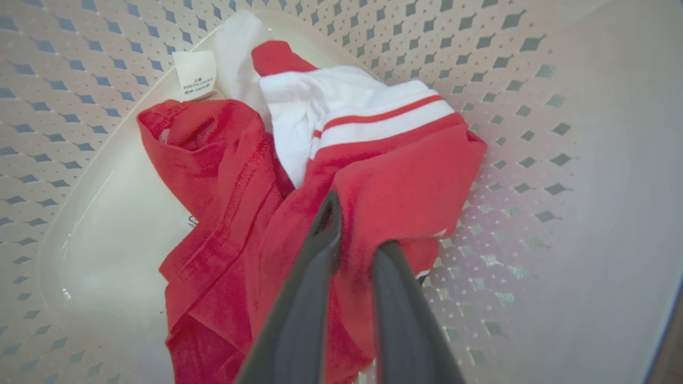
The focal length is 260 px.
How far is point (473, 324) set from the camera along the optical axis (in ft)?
0.370

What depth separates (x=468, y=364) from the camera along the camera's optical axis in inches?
4.17

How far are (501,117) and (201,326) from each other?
20.8 cm

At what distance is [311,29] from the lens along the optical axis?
6.31 inches

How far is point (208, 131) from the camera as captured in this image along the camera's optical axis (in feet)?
0.524

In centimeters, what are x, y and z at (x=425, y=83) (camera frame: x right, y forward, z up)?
(4.9, 14.9, 5.8)

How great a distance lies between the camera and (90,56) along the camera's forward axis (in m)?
0.109

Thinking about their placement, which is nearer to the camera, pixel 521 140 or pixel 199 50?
pixel 521 140

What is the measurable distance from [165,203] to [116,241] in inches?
1.47

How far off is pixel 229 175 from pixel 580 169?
17.1 centimetres

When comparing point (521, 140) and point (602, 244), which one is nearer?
point (602, 244)

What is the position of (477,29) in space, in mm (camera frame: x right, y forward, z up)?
(60, 111, 67)

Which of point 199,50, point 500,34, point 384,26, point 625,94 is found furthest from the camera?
point 199,50

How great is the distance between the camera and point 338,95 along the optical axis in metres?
0.137

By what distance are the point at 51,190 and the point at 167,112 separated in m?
0.071

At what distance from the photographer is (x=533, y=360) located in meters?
0.089

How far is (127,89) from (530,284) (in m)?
0.214

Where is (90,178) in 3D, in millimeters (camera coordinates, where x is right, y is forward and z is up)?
(-142, 142, 3)

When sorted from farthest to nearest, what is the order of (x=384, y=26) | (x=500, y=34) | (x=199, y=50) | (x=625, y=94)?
1. (x=199, y=50)
2. (x=384, y=26)
3. (x=500, y=34)
4. (x=625, y=94)

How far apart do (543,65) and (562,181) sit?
49 mm

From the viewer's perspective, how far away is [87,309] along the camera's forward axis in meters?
0.150

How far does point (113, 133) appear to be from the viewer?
5.58 inches

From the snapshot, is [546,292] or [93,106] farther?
[93,106]
